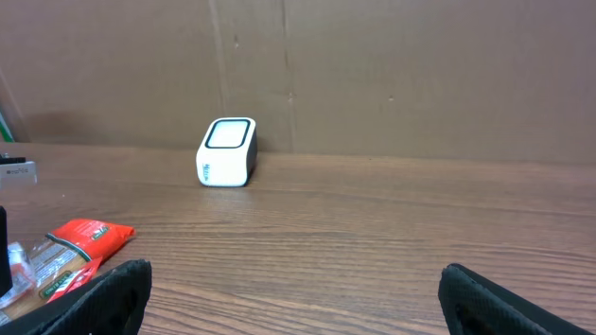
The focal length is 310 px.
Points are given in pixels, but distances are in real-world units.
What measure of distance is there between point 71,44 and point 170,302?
26.07 inches

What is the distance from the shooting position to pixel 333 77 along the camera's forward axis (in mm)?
575

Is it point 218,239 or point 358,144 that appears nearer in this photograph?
point 218,239

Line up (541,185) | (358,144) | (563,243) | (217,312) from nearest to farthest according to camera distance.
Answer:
1. (217,312)
2. (563,243)
3. (541,185)
4. (358,144)

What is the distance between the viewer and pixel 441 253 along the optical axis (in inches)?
14.36

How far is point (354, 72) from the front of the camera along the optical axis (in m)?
0.563

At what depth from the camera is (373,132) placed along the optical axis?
60.5 cm

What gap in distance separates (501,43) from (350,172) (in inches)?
12.64

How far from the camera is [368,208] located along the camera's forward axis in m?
0.456

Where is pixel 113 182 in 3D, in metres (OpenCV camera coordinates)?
(-0.350, 0.028, 0.577)

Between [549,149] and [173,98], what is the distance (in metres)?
0.742

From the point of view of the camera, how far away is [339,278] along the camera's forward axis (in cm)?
33.6

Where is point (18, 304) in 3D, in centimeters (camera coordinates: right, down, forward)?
(-26.3, 12.9, 28.4)

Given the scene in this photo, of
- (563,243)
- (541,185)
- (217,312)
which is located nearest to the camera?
(217,312)

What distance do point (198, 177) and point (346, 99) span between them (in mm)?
319

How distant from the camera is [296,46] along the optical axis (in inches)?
22.24

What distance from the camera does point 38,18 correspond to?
2.170ft

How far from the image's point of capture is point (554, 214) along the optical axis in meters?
0.422

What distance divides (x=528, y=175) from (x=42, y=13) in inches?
40.17

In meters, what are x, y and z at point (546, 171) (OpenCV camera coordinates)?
(0.431, 0.007, 0.533)

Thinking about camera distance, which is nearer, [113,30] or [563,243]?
[563,243]

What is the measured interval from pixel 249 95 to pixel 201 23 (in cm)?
16.1

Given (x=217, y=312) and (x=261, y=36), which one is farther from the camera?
(x=261, y=36)
